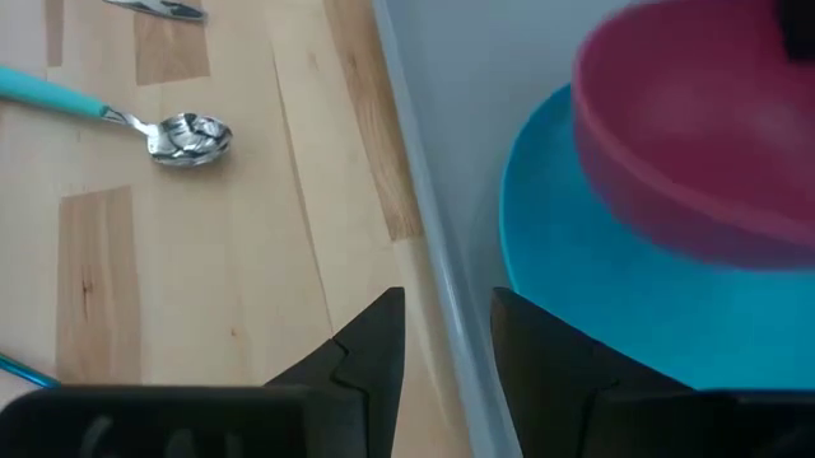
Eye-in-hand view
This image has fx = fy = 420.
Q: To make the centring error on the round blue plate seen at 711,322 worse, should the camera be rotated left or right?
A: left
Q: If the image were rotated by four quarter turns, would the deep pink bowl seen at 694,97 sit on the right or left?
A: right
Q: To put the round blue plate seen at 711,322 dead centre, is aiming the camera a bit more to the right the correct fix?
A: yes
